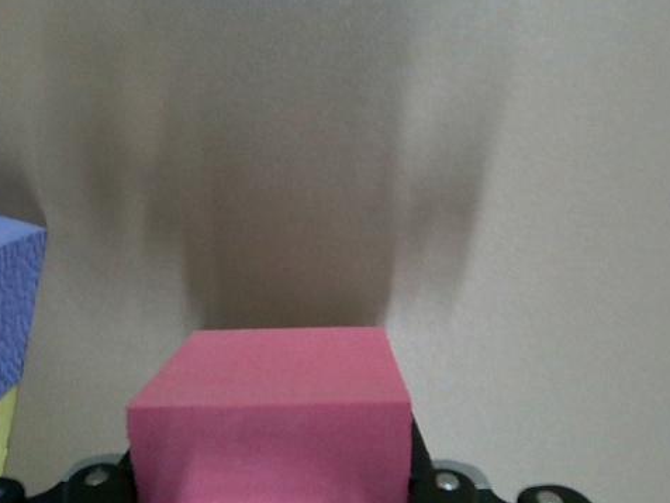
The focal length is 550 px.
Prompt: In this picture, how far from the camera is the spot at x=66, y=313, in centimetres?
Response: 18.9 cm from the camera.

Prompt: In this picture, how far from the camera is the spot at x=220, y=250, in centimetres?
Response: 18.4 cm from the camera.

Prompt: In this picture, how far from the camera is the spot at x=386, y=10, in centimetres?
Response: 16.6 cm from the camera.

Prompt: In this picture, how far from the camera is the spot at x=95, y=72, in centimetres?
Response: 16.9 cm from the camera.

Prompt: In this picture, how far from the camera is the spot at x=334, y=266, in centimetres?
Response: 18.6 cm from the camera.

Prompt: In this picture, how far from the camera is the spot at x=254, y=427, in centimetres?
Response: 11.4 cm from the camera.

